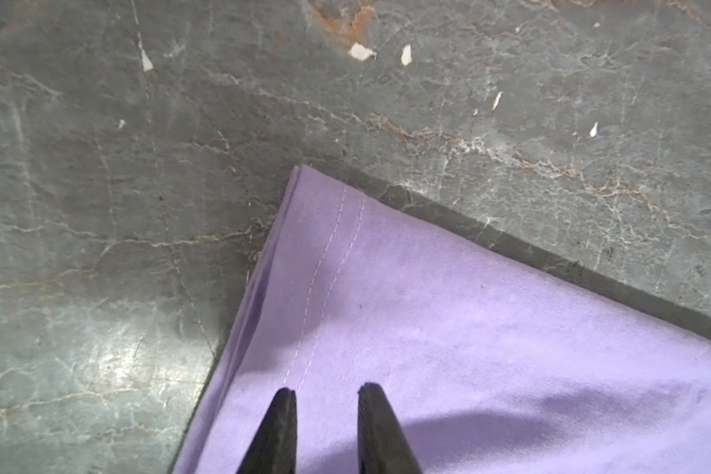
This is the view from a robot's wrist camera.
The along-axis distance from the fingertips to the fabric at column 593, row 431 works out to 2.6 cm.
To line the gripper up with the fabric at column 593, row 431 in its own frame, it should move 10.0 cm right and 4.7 cm down.
